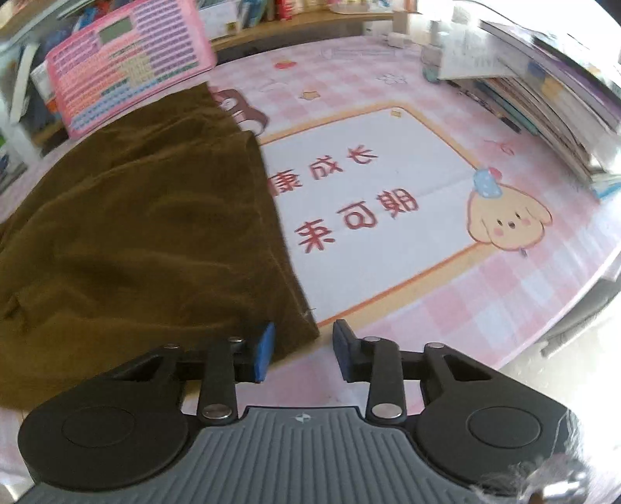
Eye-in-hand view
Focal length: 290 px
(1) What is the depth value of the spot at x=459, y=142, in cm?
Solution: 25.4 centimetres.
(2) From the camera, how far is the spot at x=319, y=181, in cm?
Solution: 24.0 centimetres.
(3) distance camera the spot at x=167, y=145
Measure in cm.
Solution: 25.8 centimetres.
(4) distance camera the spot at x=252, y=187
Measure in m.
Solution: 0.222 metres.
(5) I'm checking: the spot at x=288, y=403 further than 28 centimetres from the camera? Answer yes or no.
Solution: No.
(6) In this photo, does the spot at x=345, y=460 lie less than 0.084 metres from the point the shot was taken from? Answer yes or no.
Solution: Yes.
